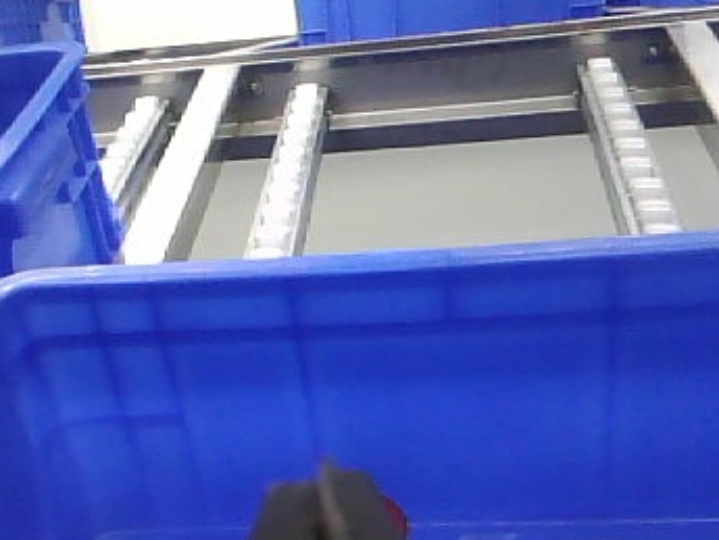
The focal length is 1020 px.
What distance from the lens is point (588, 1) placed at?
4.388ft

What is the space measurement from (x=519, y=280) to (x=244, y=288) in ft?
0.39

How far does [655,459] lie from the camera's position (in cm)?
48.4

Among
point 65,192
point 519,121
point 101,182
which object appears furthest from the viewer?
point 519,121

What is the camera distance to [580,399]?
46.8 centimetres

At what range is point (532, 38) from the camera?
3.352 ft

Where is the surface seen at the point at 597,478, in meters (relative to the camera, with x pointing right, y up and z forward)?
(0.113, -0.099, 0.492)

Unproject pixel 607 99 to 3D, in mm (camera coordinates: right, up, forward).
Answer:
(224, 154, 938)

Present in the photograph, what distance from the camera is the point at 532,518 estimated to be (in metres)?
0.51

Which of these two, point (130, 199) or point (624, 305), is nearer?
point (624, 305)

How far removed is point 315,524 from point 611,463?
0.41 metres

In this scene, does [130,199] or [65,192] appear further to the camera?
[130,199]

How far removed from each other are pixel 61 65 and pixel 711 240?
1.489ft

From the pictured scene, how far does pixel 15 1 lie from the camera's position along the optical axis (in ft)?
5.44

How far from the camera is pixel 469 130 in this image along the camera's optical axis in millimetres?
1041

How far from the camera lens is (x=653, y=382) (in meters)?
0.46

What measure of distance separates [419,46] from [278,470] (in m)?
0.63

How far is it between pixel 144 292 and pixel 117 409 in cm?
7.1

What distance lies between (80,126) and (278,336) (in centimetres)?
32.4

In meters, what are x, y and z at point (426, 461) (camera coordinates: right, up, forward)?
(0.032, -0.092, 0.493)

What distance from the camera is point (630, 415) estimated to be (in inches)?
18.55

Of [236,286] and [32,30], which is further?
[32,30]

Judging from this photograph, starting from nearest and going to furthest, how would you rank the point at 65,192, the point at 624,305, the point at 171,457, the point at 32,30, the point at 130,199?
the point at 624,305
the point at 171,457
the point at 65,192
the point at 130,199
the point at 32,30
